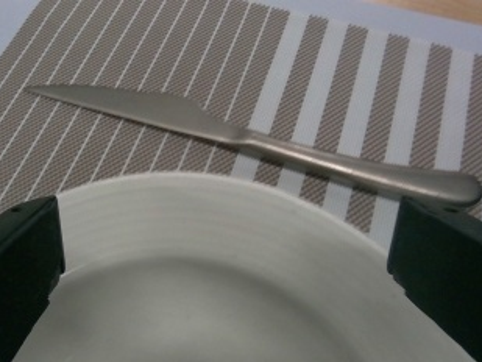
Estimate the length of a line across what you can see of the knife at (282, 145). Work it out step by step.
Real size ≈ 21.8 cm
Opposite edges: (55, 84), (478, 198)
Apparent size = √((478 − 55)² + (198 − 84)²) = 438 px
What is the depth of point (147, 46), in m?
0.20
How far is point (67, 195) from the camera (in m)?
0.13
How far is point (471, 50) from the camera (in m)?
0.18
